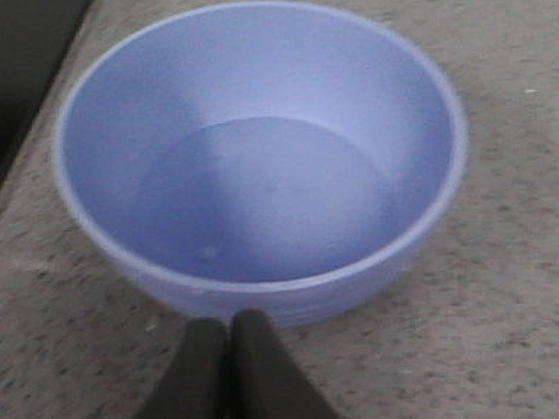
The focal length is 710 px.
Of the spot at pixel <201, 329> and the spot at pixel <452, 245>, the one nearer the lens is the spot at pixel <201, 329>.
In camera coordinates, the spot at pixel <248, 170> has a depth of 0.329 meters.
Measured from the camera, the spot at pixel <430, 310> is 0.295 meters away.
